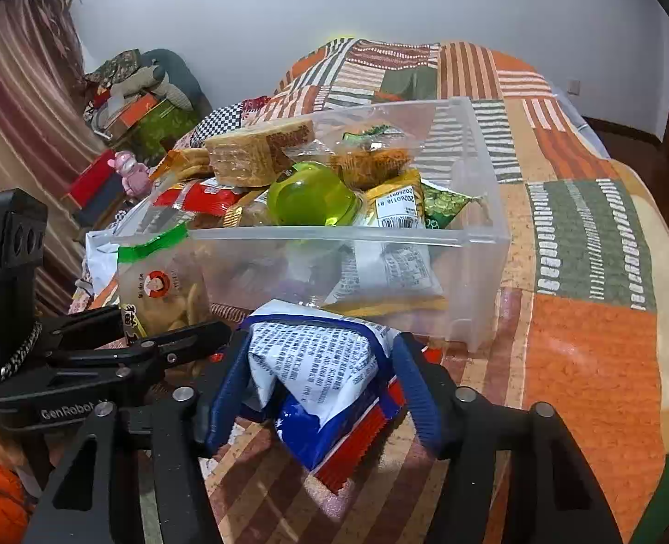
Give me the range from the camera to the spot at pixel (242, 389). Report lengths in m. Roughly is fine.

It's roughly 0.09 metres from the lens.

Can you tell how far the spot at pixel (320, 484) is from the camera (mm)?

Depth: 100 millimetres.

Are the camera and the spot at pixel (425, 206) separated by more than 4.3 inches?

Yes.

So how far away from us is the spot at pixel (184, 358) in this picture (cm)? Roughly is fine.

The spot at pixel (184, 358) sits about 12 centimetres away.

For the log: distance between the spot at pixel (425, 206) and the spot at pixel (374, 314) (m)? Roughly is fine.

0.07 metres or so.

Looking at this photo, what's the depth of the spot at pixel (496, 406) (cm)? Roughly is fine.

I'd say 7 centimetres.

